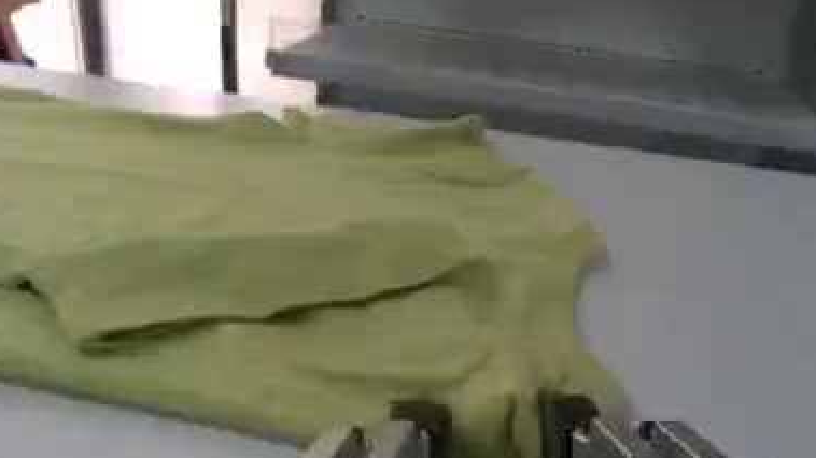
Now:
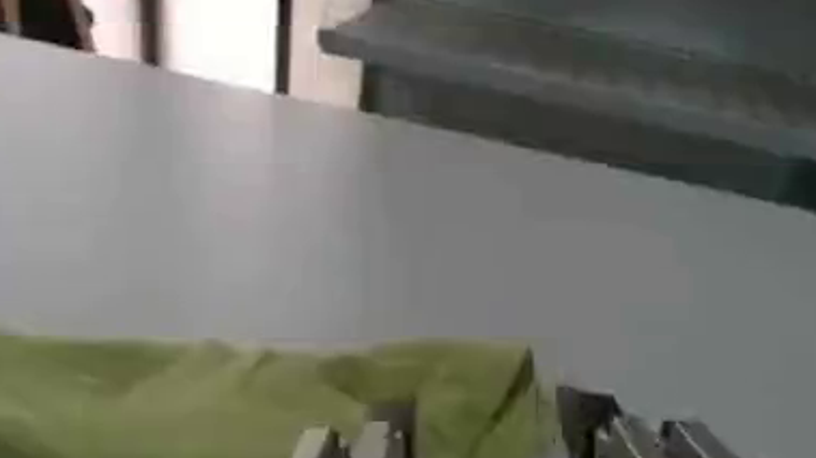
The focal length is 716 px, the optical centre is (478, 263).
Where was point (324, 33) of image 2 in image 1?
[272, 54]
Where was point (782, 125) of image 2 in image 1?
[743, 115]
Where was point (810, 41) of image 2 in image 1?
[761, 37]
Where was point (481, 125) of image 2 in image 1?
hidden
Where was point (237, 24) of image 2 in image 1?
[185, 63]
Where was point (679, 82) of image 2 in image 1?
[636, 83]
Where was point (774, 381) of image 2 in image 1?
[775, 326]
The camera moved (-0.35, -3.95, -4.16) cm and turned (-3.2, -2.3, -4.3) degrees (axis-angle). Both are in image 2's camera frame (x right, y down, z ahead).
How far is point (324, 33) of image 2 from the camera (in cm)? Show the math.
Same point in image 1: (272, 54)
Lens distortion: small
Corrected for the turn = (272, 54) rotated by (3.2, 2.3, 4.3) degrees = (317, -2)
Shift in y = -2 − 33 = -35 px
Pixels from centre = -2 − 263 = -265 px
Depth = (focal length × move down − pixels from centre × move ahead) / shift = (716 × (-3.95) − (-265) × (-4.16)) / (-35) = (-2828.2 − 1102.4) / (-35) = -3930.6 / (-35) = 112.3 cm
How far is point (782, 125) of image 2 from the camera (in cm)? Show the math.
Same point in image 1: (743, 115)
Lens distortion: small
Corrected for the turn = (743, 115) rotated by (3.2, 2.3, 4.3) degrees = (792, 92)
Shift in y = 92 − 125 = -33 px
Pixels from centre = 92 − 263 = -171 px
Depth = (focal length × move down − pixels from centre × move ahead) / shift = (716 × (-3.95) − (-171) × (-4.16)) / (-33) = (-2828.2 − 711.36) / (-33) = -3539.56 / (-33) = 107.3 cm
